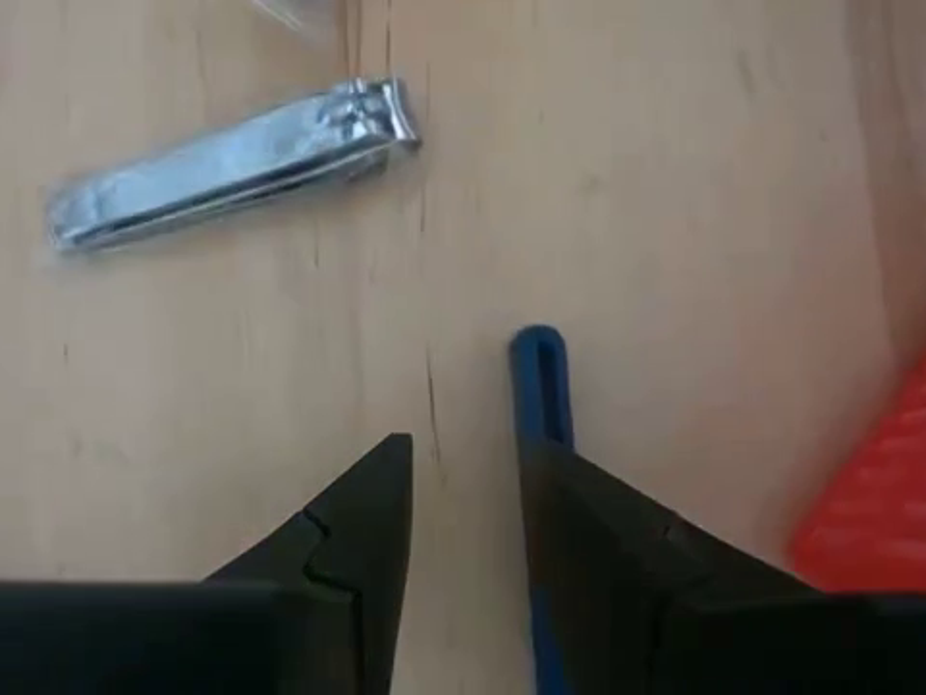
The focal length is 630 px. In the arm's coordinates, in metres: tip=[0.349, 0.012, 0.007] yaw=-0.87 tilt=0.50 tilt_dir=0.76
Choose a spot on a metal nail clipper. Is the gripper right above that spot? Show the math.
Metal nail clipper: pixel (234, 165)
Spot straight below the gripper: (474, 456)
Gap right in the image: about -0.048 m
Gap up in the image: about 0.058 m
Image right, in the arm's axes = (cos(yaw), sin(yaw)) = (cos(-0.87), sin(-0.87)) = (0.645, -0.764)
Image up, in the arm's axes = (-sin(yaw), cos(yaw)) = (0.764, 0.645)
Move = gap right * image right + gap up * image up = -0.048 * (0.645, -0.764) + 0.058 * (0.764, 0.645) = (0.013, 0.074) m
Target = tip + move = (0.349, 0.012) + (0.013, 0.074) = (0.362, 0.086) m
Distance to move = sqrt(0.013^2 + 0.074^2) = 0.075 m
Lined up (within 0.02 m)? 0.075 >= 0.02, so no
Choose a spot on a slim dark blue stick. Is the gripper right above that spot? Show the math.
Slim dark blue stick: pixel (541, 377)
Spot straight below the gripper: (474, 456)
Gap right in the image: about 0.014 m
Gap up in the image: about 0.016 m
Image right, in the arm's axes = (cos(yaw), sin(yaw)) = (cos(-0.87), sin(-0.87)) = (0.645, -0.764)
Image up, in the arm's axes = (-sin(yaw), cos(yaw)) = (0.764, 0.645)
Move = gap right * image right + gap up * image up = 0.014 * (0.645, -0.764) + 0.016 * (0.764, 0.645) = (0.021, 0.000) m
Target = tip + move = (0.349, 0.012) + (0.021, 0.000) = (0.370, 0.012) m
Distance to move = sqrt(0.021^2 + 0.000^2) = 0.021 m
Lined up (within 0.02 m)? 0.021 >= 0.02, so no
